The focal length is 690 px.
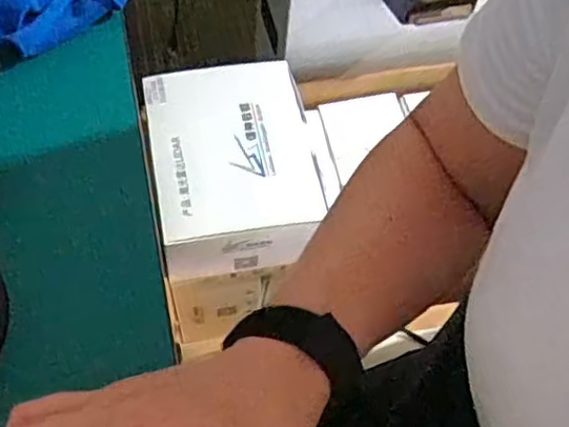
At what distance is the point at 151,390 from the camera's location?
11.02 inches

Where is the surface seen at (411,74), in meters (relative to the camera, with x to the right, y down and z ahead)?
(0.196, -0.217, 1.109)

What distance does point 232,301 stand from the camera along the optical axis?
1.018 meters

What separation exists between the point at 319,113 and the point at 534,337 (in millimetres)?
846

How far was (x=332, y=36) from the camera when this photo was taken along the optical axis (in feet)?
3.374

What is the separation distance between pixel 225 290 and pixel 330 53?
0.388 meters

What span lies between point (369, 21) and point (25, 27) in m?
0.681

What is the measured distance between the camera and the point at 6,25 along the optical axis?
1.398ft

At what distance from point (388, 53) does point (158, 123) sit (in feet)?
1.275

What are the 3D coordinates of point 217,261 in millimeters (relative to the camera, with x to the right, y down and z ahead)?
(-88, 62, 888)

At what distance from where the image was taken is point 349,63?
1.079 meters

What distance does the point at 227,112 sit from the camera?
92.0 centimetres

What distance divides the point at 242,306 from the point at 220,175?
24.4 centimetres

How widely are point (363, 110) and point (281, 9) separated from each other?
0.209 m

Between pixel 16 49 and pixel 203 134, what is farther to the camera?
pixel 203 134

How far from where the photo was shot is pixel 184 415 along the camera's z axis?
0.268 metres

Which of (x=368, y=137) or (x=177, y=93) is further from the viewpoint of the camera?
(x=368, y=137)

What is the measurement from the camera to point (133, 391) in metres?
0.280

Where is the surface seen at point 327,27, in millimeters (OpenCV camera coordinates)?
(60, -265, 1007)

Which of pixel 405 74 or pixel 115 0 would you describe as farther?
pixel 405 74

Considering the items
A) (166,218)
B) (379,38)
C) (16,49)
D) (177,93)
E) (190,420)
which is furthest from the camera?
(379,38)

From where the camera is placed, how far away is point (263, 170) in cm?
88.7

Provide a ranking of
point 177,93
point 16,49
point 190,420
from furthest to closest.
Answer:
point 177,93 → point 16,49 → point 190,420
